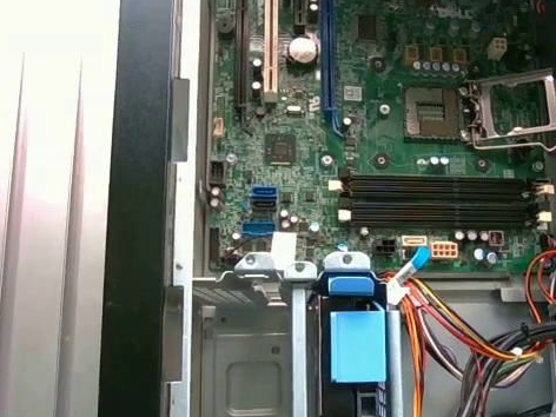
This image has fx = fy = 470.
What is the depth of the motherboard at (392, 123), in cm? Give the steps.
Physical span ~ 22.4 cm
Edges: (212, 121), (522, 125)
Span in the image = sqrt((522 - 212)**2 + (125 - 121)**2) = 310 px
Distance = focal length * physical span / span in the image = 470 * 22.4 / 310 = 34.0 cm
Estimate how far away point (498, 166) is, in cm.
34.4
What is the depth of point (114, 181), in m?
0.153
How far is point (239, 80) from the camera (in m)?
0.326
